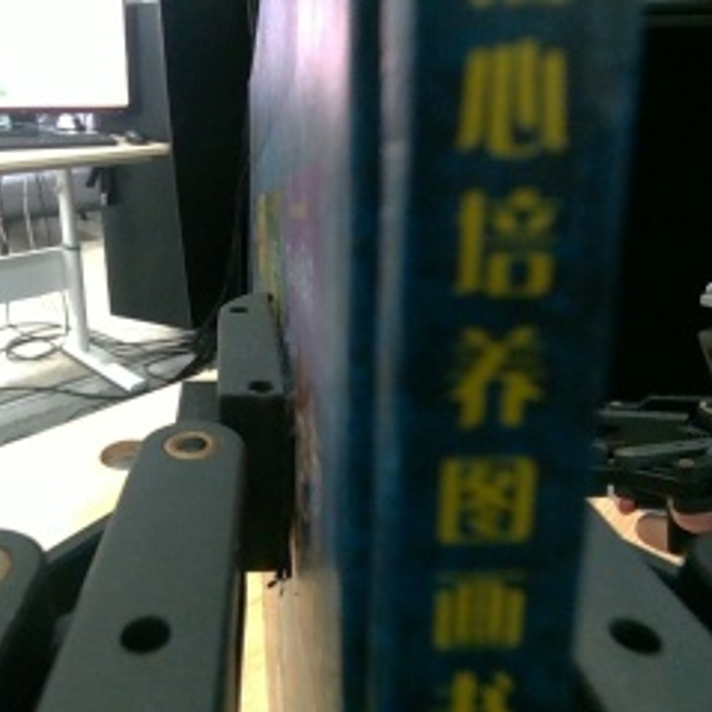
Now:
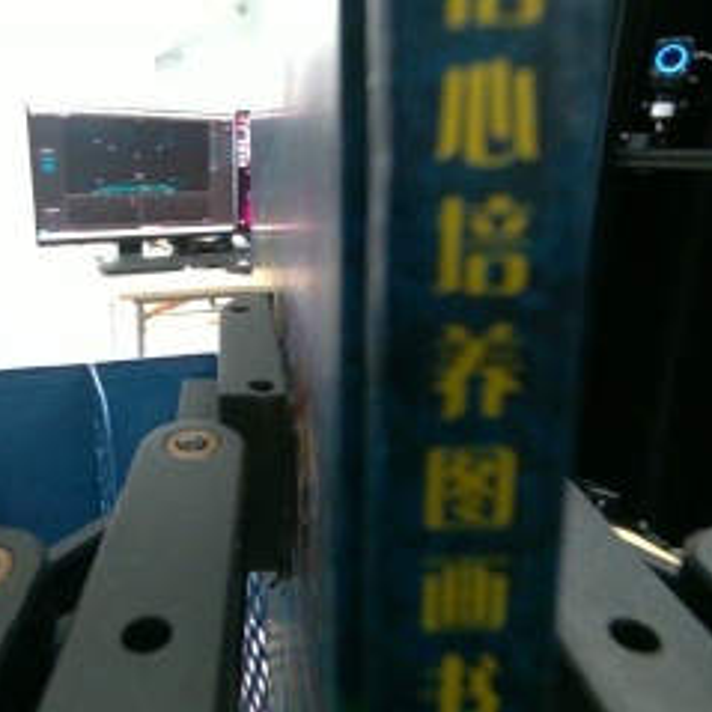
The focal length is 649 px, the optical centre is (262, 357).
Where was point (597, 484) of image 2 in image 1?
hidden
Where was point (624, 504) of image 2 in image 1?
hidden
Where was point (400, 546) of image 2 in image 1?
on the gripper
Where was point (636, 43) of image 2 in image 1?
out of view
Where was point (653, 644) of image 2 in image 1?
on the gripper
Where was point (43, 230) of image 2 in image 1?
out of view
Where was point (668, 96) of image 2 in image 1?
out of view
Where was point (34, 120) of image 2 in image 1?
out of view
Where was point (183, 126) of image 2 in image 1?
out of view
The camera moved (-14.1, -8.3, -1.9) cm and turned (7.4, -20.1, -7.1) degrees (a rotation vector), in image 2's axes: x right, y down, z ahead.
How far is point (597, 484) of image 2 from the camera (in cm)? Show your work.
Same point in image 1: hidden, so can't triangulate
Depth by eye: about 164.6 cm
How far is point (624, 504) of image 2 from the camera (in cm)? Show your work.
Same point in image 1: hidden, so can't triangulate
Depth by eye: about 156.9 cm
